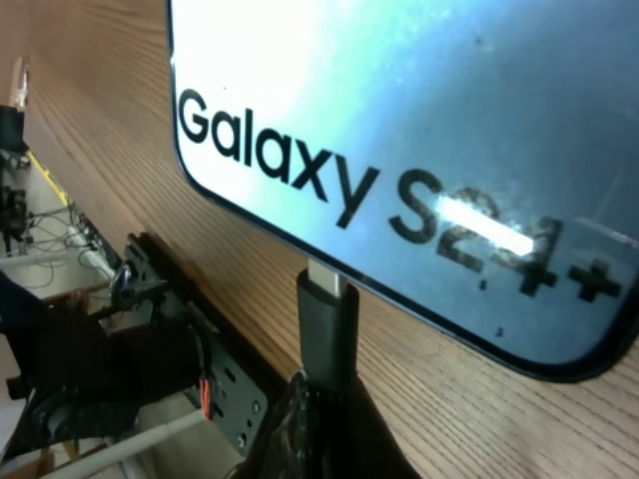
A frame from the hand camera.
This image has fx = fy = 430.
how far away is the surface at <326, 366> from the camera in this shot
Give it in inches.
3.3 in.
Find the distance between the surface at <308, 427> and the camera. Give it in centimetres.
6.8 cm.
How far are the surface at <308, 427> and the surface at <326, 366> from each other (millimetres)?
16 mm.
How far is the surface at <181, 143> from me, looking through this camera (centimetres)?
7.6 cm.
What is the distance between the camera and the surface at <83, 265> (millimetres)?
2974 mm.
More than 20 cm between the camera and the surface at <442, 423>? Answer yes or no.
Yes.
